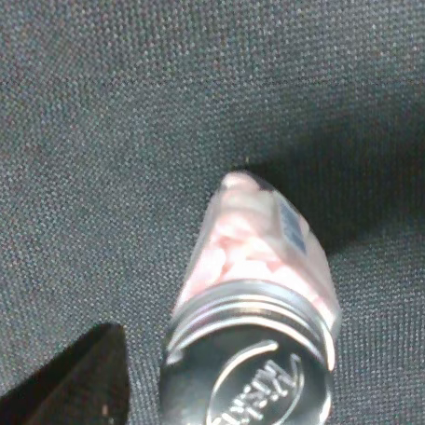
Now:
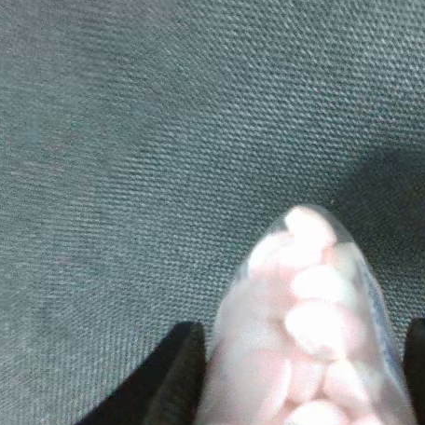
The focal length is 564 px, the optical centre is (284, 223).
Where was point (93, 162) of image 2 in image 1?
[10, 190]
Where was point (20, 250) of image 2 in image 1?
out of view
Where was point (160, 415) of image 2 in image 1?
on the gripper
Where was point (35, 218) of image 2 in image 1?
out of view
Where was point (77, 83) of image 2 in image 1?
out of view
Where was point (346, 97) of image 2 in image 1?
[219, 49]
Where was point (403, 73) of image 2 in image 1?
[264, 7]
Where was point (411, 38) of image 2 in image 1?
out of view
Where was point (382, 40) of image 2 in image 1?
out of view
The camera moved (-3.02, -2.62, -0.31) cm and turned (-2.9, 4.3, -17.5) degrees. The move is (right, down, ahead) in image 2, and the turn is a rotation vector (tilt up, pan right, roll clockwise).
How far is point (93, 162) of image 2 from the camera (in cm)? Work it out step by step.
Same point in image 1: (10, 190)
Lens distortion: small
With the camera's turn undone = (10, 190) rotated by (2.9, -4.3, 17.5) degrees = (-18, 68)
Shift in x = -18 − 93 = -111 px
Pixels from centre = -18 − 284 = -302 px
Depth = (focal length × move right − pixels from centre × move ahead) / shift = (564 × (-3.02) − (-302) × (-0.31)) / (-111) = (-1703.28 − 93.62) / (-111) = -1796.9 / (-111) = 16.2 cm
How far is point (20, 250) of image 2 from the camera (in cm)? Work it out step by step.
Same point in image 1: out of view, so can't triangulate
Depth by eye ≈ 17.6 cm
